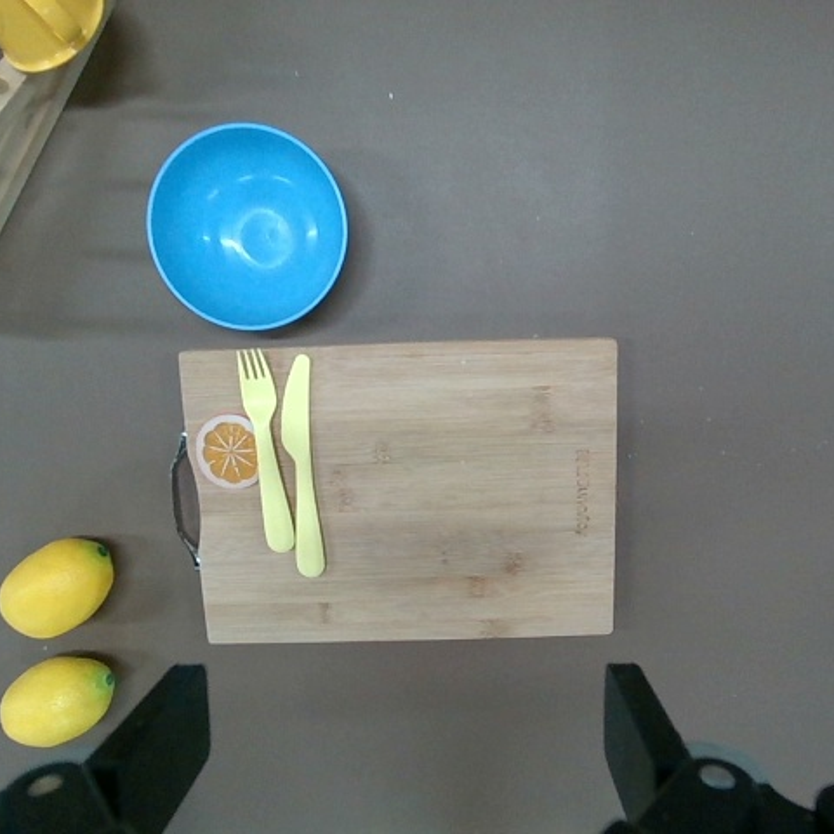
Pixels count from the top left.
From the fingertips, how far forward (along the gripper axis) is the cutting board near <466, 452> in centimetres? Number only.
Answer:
35.5
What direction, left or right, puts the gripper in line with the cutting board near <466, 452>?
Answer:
right
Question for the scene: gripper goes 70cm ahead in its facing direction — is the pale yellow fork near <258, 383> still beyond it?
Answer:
No
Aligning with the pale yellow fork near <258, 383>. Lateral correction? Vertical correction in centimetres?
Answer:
left 13.4 / up 6.3
